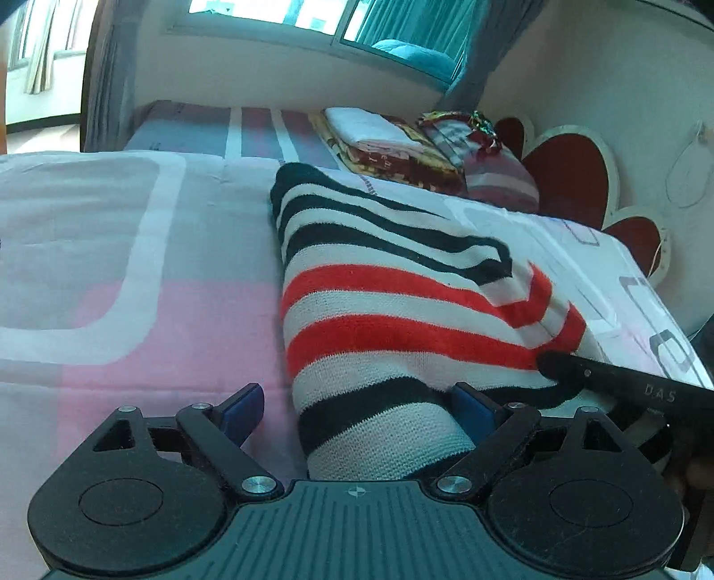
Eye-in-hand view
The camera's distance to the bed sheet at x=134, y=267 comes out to 175 millimeters.
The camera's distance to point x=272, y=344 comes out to 179 millimeters.
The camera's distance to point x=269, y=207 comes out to 273 millimeters.
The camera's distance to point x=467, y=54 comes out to 1464 millimeters.
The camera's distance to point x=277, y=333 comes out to 186 millimeters.
